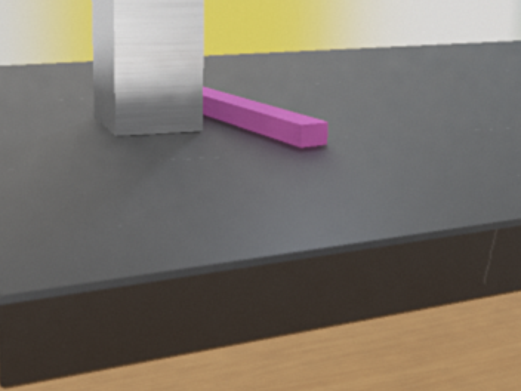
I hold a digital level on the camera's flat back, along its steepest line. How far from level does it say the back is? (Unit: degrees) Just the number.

74

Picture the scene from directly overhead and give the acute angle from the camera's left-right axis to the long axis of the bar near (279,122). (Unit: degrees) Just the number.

58

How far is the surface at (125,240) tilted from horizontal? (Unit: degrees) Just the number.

0

